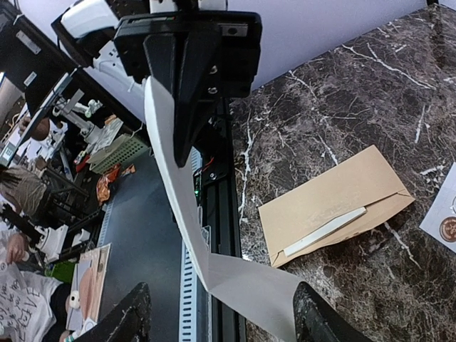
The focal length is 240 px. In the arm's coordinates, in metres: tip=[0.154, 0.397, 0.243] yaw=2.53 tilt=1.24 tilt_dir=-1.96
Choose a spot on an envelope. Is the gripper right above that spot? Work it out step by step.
Envelope: at (363, 185)
Spot straight below the gripper: (327, 321)
Offset right in the picture ≈ 0.095 m
Offset up in the picture ≈ 0.168 m
Picture right, in the arm's axes = (cos(yaw), sin(yaw)) = (cos(2.53), sin(2.53)) = (-0.819, 0.574)
Picture up, in the arm's axes = (-sin(yaw), cos(yaw)) = (-0.574, -0.819)
Move = offset right × picture right + offset up × picture up = 0.095 × (-0.819, 0.574) + 0.168 × (-0.574, -0.819) = (-0.174, -0.083) m
New position = tip + move = (0.154, 0.397) + (-0.174, -0.083) = (-0.020, 0.314) m
Distance to move = √((-0.174)² + (-0.083)²) = 0.193 m
Lined up (within 0.02 m)? 0.193 ≥ 0.02, so no
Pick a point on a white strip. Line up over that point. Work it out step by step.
White strip: at (340, 221)
Spot straight below the gripper: (327, 321)
Offset right in the picture ≈ 0.046 m
Offset up in the picture ≈ 0.128 m
Picture right, in the arm's axes = (cos(yaw), sin(yaw)) = (cos(2.53), sin(2.53)) = (-0.819, 0.574)
Picture up, in the arm's axes = (-sin(yaw), cos(yaw)) = (-0.574, -0.819)
Move = offset right × picture right + offset up × picture up = 0.046 × (-0.819, 0.574) + 0.128 × (-0.574, -0.819) = (-0.111, -0.078) m
New position = tip + move = (0.154, 0.397) + (-0.111, -0.078) = (0.043, 0.319) m
Distance to move = √((-0.111)² + (-0.078)²) = 0.136 m
Already lined up (within 0.02 m)? 0.136 ≥ 0.02, so no
